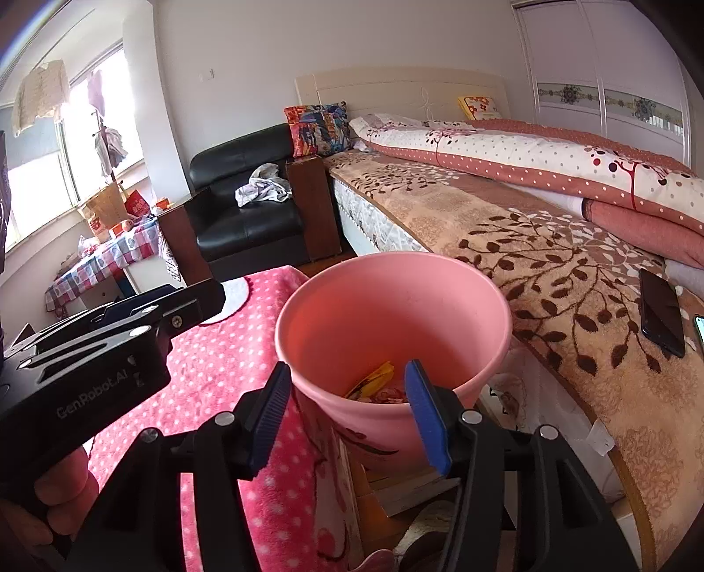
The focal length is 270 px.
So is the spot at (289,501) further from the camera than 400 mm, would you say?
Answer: No.
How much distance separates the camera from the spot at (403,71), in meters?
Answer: About 1.416 m from the camera.
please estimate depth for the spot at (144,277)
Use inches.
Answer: Depth: 50.4 in.
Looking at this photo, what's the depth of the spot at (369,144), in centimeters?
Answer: Looks like 123.8 cm.
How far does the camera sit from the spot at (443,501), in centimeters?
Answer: I'd say 43.9 cm.
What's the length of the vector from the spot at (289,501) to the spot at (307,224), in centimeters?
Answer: That's roughly 129.0 cm.
